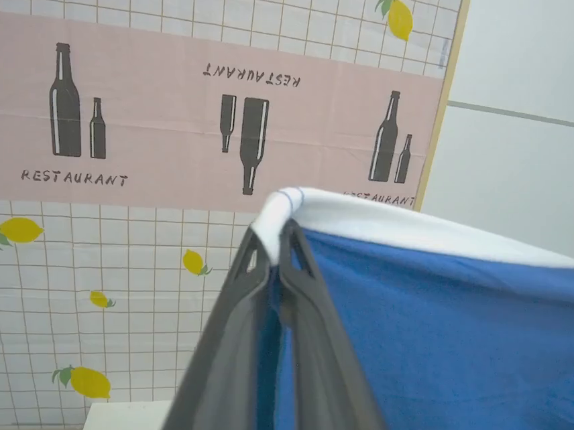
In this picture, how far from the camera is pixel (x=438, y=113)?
~702 mm.
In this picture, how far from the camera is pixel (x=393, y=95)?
~666 mm.
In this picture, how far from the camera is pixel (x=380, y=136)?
~686 mm.
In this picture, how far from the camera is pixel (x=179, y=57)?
~538 mm.
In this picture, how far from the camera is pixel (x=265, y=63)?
~580 mm.
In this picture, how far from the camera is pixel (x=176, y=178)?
~600 mm.
